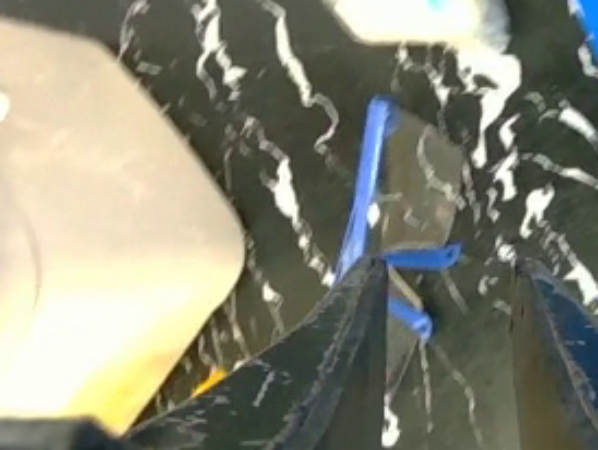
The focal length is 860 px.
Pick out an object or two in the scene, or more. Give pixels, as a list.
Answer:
- safety glasses (378,195)

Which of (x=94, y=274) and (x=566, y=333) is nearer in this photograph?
(x=566, y=333)

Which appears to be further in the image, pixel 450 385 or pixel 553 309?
pixel 450 385

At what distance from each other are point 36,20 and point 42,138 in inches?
7.50

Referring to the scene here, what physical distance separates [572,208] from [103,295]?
199 mm

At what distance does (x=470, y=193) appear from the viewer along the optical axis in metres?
0.376

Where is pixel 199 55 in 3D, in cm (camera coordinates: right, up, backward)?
(-5.2, 9.1, -47.3)

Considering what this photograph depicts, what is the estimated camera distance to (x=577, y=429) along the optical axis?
7.5cm

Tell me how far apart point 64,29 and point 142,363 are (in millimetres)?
214

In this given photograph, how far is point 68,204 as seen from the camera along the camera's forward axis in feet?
1.237

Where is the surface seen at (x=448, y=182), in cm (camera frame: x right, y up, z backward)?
(6.8, 1.9, -38.3)

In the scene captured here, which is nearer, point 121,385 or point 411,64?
point 411,64

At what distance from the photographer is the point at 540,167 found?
354 mm

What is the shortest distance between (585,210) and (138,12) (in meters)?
0.285

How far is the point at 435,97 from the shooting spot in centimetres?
38.4

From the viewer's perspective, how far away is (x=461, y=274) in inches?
14.99

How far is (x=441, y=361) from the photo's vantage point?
39.0 centimetres

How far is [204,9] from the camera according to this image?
46.9 centimetres
